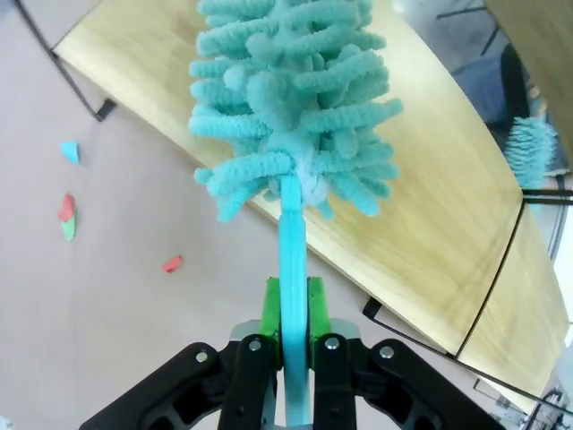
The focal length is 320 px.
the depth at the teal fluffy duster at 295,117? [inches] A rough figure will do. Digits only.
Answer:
4
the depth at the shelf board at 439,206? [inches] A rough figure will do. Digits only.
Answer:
9
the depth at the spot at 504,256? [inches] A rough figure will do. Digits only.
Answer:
11
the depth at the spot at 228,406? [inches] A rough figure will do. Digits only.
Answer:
3
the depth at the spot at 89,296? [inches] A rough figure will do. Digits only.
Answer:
11
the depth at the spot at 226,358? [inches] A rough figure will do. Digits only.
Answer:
4
